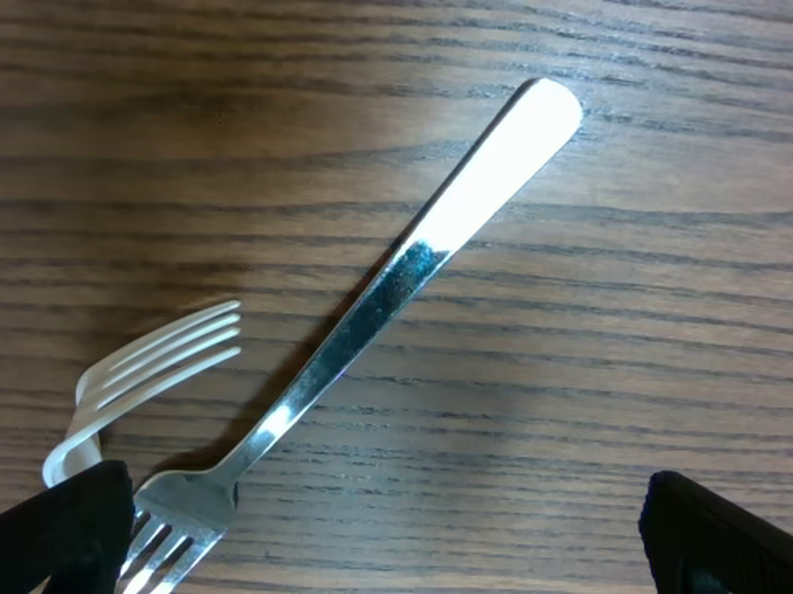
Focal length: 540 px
If the hand keeps moving straight where it points, how far until the fingertips are level with the metal fork @ 184,500 (cm)?
=> 3.1
In the left-right direction, how far is the metal fork @ 184,500 from the fingers (cm)? Use signs: + is right.
=> -5.3
How far left or right, up or down, and forward or back must the fingertips move to reach the thin pale plastic fork @ 174,353 (cm)? Count right and down and forward as positive.
=> -5.0, -0.5, +3.7
